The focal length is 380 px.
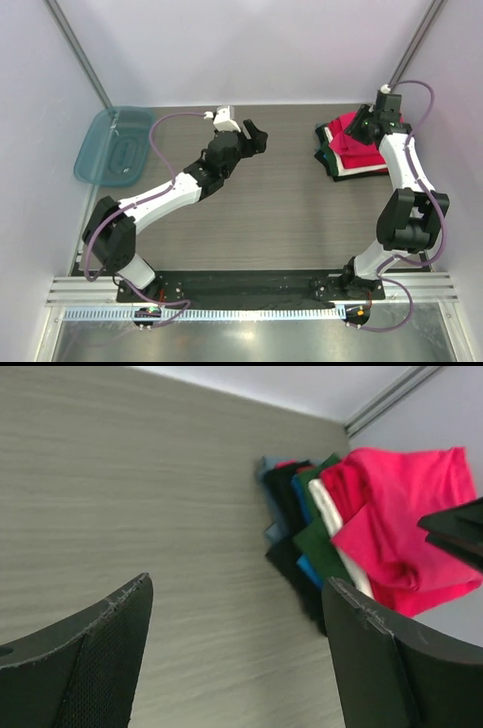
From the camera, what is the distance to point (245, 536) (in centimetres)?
49.2

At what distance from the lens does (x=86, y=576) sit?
362 millimetres

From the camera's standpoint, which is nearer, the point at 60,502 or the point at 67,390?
the point at 60,502

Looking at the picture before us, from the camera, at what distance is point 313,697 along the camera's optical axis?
454mm

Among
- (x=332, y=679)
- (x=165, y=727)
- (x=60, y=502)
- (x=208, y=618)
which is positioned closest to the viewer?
(x=165, y=727)

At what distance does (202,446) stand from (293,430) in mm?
207

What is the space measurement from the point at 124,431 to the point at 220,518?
157mm

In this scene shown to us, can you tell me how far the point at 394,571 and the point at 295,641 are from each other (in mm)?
148

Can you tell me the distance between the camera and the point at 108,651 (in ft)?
0.33

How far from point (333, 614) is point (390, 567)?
31.4 cm

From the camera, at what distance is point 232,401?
582 mm

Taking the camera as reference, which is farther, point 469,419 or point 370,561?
point 469,419

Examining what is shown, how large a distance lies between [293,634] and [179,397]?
357mm

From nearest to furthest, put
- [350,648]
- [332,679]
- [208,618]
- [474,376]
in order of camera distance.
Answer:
[350,648] → [208,618] → [332,679] → [474,376]

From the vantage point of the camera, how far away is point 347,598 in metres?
0.12

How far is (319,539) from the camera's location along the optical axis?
0.46m

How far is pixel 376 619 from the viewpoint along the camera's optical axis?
0.10 meters

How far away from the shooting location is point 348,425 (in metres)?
0.77

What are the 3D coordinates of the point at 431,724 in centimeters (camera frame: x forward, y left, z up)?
(6.6, -3.4, -3.2)

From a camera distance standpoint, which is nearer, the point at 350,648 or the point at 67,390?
the point at 350,648

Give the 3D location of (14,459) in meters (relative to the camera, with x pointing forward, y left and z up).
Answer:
(0.366, 0.222, 0.086)

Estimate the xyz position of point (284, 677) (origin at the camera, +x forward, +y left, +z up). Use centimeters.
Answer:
(44.1, -5.1, -15.4)

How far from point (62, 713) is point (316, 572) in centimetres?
41.8
